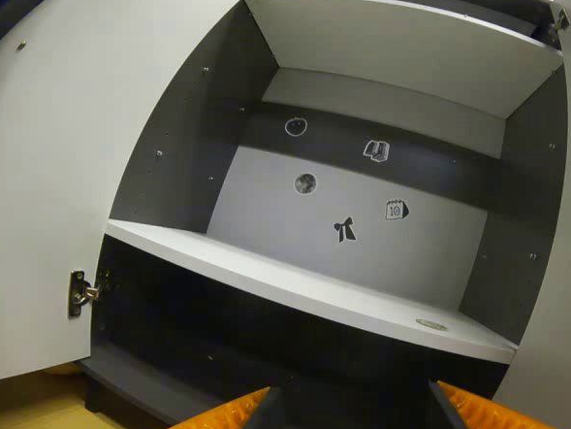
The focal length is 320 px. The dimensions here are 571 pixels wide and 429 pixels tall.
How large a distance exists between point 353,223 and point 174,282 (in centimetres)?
33.5

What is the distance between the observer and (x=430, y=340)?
0.737ft

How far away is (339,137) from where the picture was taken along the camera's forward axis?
21.39 inches

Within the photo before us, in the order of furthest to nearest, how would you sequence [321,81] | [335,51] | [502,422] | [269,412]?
[321,81], [335,51], [269,412], [502,422]

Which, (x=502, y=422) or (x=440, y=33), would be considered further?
(x=440, y=33)

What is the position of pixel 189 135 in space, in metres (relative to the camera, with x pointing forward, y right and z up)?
(0.443, -0.149, 0.137)

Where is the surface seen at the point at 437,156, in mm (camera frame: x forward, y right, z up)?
(492, 262, 124)

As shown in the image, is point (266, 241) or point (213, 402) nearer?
point (213, 402)

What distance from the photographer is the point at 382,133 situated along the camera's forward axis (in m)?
0.53

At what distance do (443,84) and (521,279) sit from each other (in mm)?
410

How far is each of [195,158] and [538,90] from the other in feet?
1.84

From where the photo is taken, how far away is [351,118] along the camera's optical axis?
1.787ft

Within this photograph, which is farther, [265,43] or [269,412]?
[265,43]

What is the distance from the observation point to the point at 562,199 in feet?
0.66

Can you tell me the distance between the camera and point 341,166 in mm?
533

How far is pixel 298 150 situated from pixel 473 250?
37.1 cm

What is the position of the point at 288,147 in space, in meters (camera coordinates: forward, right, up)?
(0.564, 0.002, 0.142)

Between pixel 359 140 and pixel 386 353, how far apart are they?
1.427 ft

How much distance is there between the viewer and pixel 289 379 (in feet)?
1.48

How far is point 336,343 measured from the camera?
1.600 ft

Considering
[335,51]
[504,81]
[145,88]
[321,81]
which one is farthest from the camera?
[321,81]

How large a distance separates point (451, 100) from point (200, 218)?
1.752 feet

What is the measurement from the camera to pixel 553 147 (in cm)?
26.5
